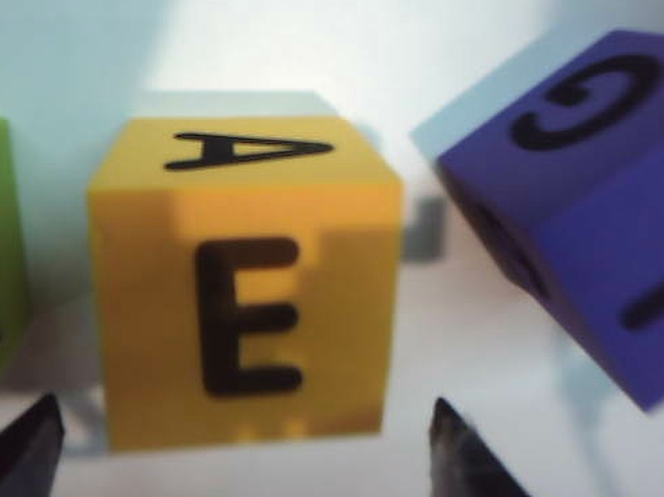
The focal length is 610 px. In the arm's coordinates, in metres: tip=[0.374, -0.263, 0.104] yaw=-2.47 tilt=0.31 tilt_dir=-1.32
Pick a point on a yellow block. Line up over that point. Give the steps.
Yellow block: pixel (245, 255)
Where the gripper would land: (241, 377)
Offset right in the picture: about 0.000 m
Offset up in the picture: about 0.023 m
Picture right, in the arm's axes = (cos(yaw), sin(yaw)) = (cos(-2.47), sin(-2.47)) = (-0.783, -0.622)
Picture up, in the arm's axes = (-sin(yaw), cos(yaw)) = (0.622, -0.783)
Move = offset right * picture right + offset up * picture up = 0.000 * (-0.783, -0.622) + 0.023 * (0.622, -0.783) = (0.014, -0.018) m
Goal = tip + move = (0.374, -0.263) + (0.014, -0.018) = (0.388, -0.281) m
Distance to move = sqrt(0.014^2 + (-0.018)^2) = 0.023 m
Lined up before the move (within 0.02 m)? 0.023 >= 0.02, so no
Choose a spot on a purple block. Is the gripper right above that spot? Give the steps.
Purple block: pixel (586, 186)
Where the gripper would land: (241, 377)
Offset right in the picture: about 0.059 m
Offset up in the picture: about 0.034 m
Picture right, in the arm's axes = (cos(yaw), sin(yaw)) = (cos(-2.47), sin(-2.47)) = (-0.783, -0.622)
Picture up, in the arm's axes = (-sin(yaw), cos(yaw)) = (0.622, -0.783)
Move = offset right * picture right + offset up * picture up = 0.059 * (-0.783, -0.622) + 0.034 * (0.622, -0.783) = (-0.025, -0.063) m
Goal = tip + move = (0.374, -0.263) + (-0.025, -0.063) = (0.349, -0.326) m
Distance to move = sqrt((-0.025)^2 + (-0.063)^2) = 0.068 m
Lined up (within 0.02 m)? 0.068 >= 0.02, so no
